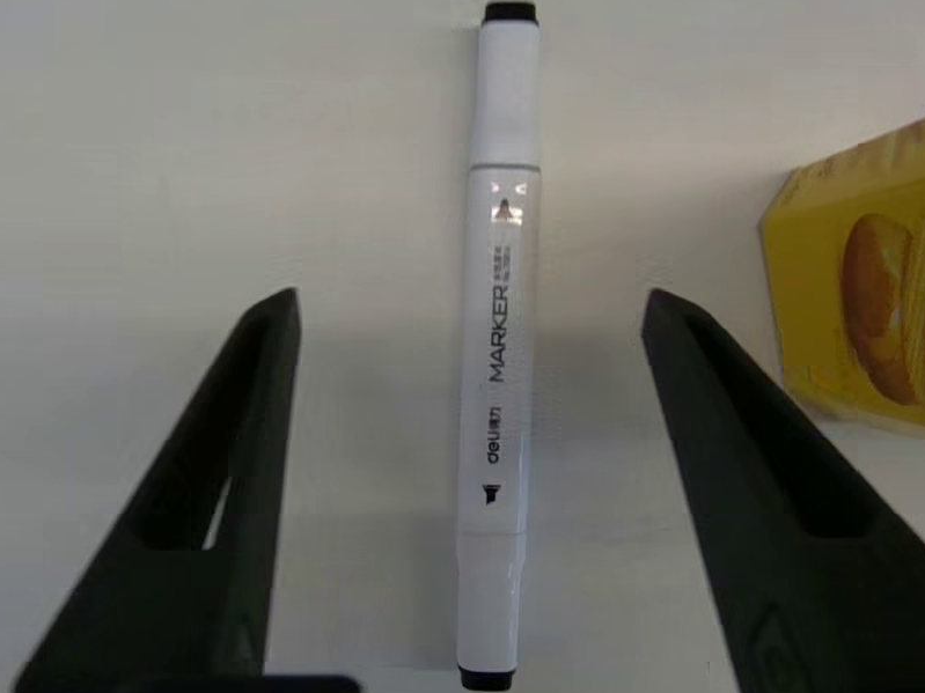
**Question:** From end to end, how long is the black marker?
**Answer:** 16.3 cm

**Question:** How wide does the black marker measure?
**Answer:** 1.6 cm

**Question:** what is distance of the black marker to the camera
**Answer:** 17.1 cm

